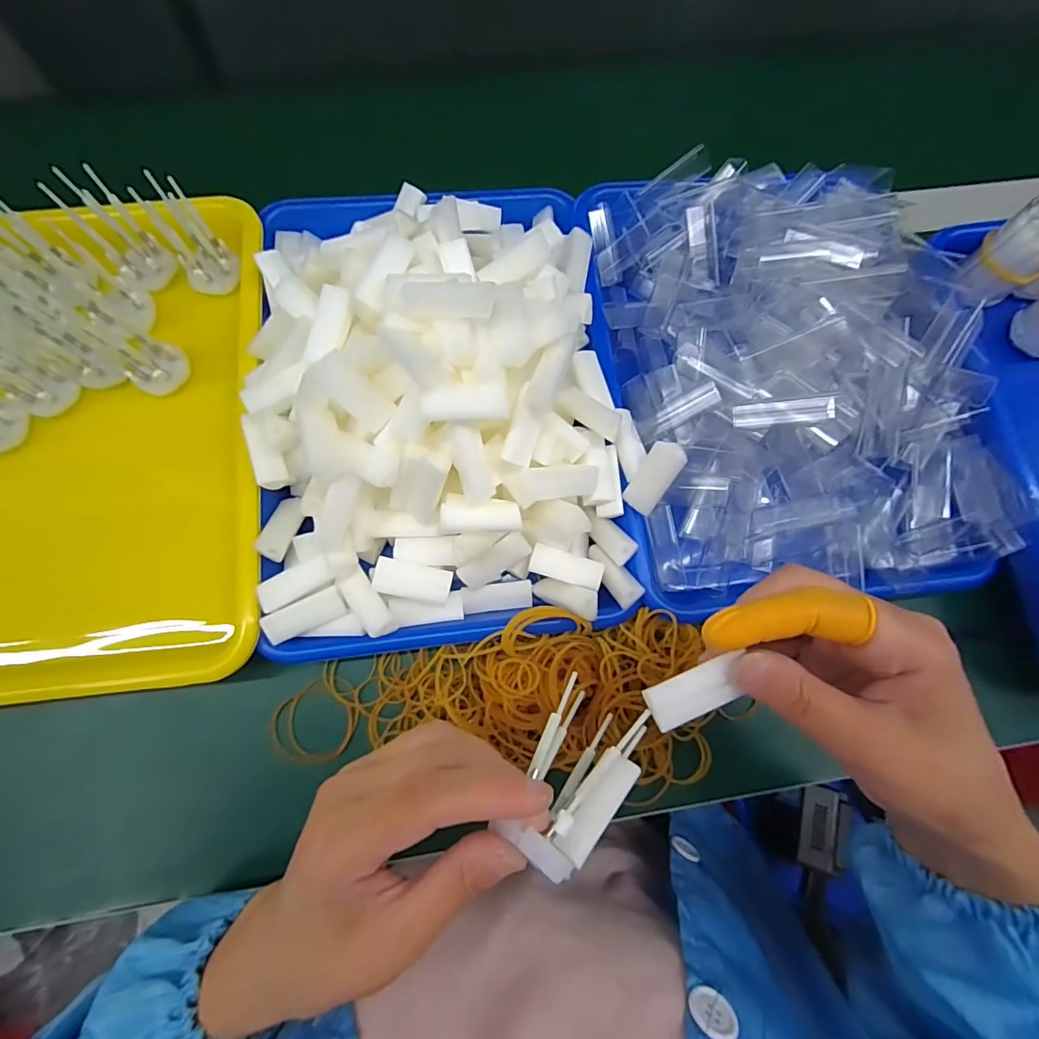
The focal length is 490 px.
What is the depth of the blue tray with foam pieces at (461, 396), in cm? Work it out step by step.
Edge pixels: (405, 186), (405, 649)
True size ~ 27.8 cm
Size in the image = 649 - 186 = 463 px
Distance = focal length * true size / size in the image = 490 * 27.8 / 463 = 29.4 cm
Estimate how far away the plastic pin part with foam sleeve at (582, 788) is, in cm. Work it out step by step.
Edge pixels: (644, 710), (551, 882)
True size ~ 8.4 cm
Size in the image = sqrt((644 - 551)**2 + (882 - 710)**2) = 196 px
Distance = focal length * true size / size in the image = 490 * 8.4 / 196 = 21.0 cm
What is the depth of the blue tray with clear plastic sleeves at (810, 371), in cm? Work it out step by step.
Edge pixels: (774, 166), (852, 584)
True size ~ 29.2 cm
Size in the image = sqrt((852 - 774)**2 + (584 - 166)**2) = 425 px
Distance = focal length * true size / size in the image = 490 * 29.2 / 425 = 33.7 cm
